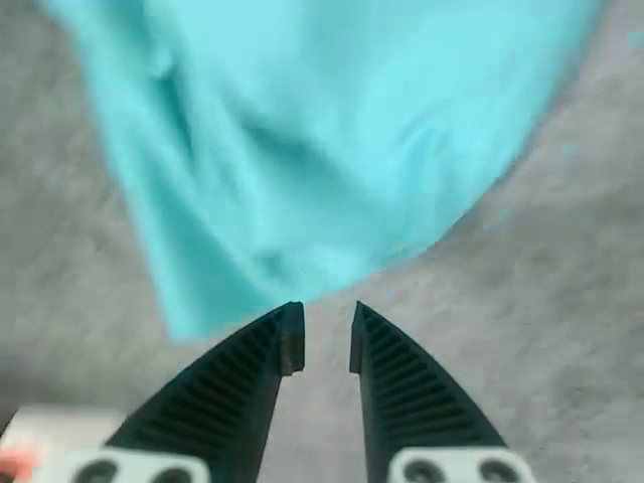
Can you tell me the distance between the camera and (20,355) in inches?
8.61

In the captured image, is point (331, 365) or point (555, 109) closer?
point (555, 109)

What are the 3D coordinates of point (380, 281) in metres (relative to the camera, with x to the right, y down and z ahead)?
(0.019, 0.015, 0.174)

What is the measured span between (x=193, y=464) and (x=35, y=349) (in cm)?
18.7

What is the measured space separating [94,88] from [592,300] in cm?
18.8

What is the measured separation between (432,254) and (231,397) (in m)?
0.097

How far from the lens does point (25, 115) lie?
0.502 feet

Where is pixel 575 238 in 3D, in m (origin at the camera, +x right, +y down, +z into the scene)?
(0.083, -0.001, 0.156)

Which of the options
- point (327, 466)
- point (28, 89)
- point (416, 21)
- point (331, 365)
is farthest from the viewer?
point (327, 466)

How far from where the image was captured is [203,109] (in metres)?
0.145

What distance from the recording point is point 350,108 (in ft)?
0.462

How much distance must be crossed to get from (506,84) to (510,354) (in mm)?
109

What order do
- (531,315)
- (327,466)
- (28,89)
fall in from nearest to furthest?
(28,89)
(531,315)
(327,466)

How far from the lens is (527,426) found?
0.209 meters

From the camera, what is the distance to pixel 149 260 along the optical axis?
0.180 metres

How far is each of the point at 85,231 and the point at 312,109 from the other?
103 mm

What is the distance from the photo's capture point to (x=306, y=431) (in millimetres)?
229

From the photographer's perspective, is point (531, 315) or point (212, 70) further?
point (531, 315)

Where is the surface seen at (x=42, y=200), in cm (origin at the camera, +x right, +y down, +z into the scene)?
(-10.8, -1.5, 17.1)

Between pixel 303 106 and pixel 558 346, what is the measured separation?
0.448 ft

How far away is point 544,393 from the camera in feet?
0.645

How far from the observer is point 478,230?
0.158 m

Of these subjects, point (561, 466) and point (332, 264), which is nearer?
point (332, 264)
